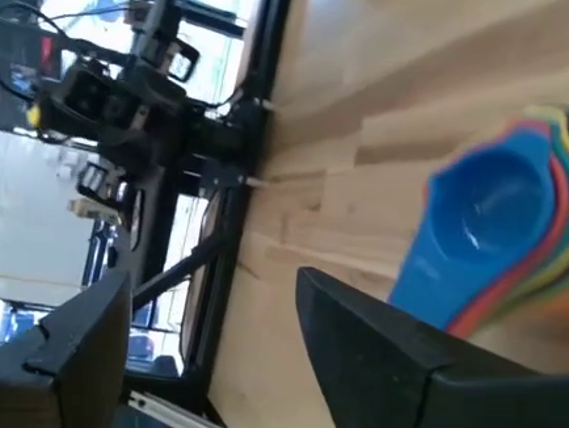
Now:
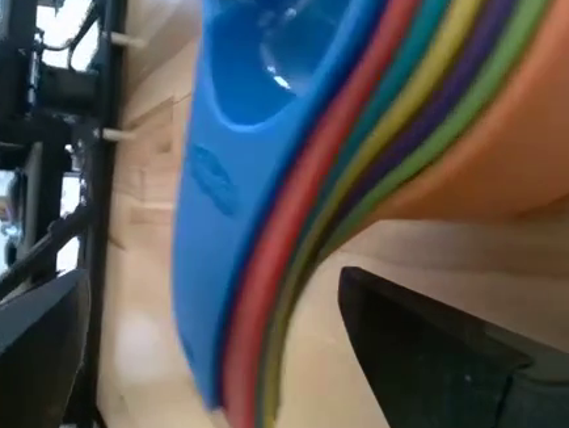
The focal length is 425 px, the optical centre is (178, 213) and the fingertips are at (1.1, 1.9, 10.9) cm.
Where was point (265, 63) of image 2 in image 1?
[465, 230]
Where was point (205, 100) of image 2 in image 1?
[430, 240]
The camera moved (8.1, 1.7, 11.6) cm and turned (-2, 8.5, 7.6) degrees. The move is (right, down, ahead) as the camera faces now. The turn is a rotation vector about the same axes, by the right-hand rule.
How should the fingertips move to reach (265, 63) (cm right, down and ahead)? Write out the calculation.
Same point in image 1: (465, 230)
Lens distortion: small
Corrected for the turn = (465, 230) rotated by (2, -8.5, -7.6) degrees = (380, 183)
Parallax in y = 183 - 63 = 120 px
Pixels from centre = 183 - 213 = -30 px
Depth = (focal length * move down - pixels from centre * move ahead) / parallax = (425 * 1.7 - (-30) * 11.6) / 120 = (722.5 - (-348)) / 120 = 1070.5 / 120 = 8.9 cm
Right of the camera = (x - centre x) * depth / focal length = (265 - 178) * 8.9 / 425 = 1.8 cm
Down from the camera = (y - centre y) * depth / focal length = (63 - 213) * 8.9 / 425 = -3.1 cm
From the fingertips = (right, down, depth) - fingertips = (1.8, -3.1, 8.9) - (1.1, 1.9, 10.9) = (0.7, -5.0, -2.0) cm
Between the fingers? no
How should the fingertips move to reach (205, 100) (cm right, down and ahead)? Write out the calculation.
Same point in image 1: (430, 240)
Lens distortion: small
Corrected for the turn = (430, 240) rotated by (2, -8.5, -7.6) degrees = (352, 197)
Parallax in x = 352 - 205 = 147 px
Pixels from centre = 352 - 178 = 174 px
Depth = (focal length * move right - pixels from centre * move ahead) / parallax = (425 * 8.1 - 174 * 11.6) / 147 = (3442.5 - 2018.4) / 147 = 1424.1 / 147 = 9.7 cm
Right of the camera = (x - centre x) * depth / focal length = (205 - 178) * 9.7 / 425 = 0.6 cm
Down from the camera = (y - centre y) * depth / focal length = (100 - 213) * 9.7 / 425 = -2.6 cm
From the fingertips = (right, down, depth) - fingertips = (0.6, -2.6, 9.7) - (1.1, 1.9, 10.9) = (-0.5, -4.5, -1.2) cm
Between the fingers? no
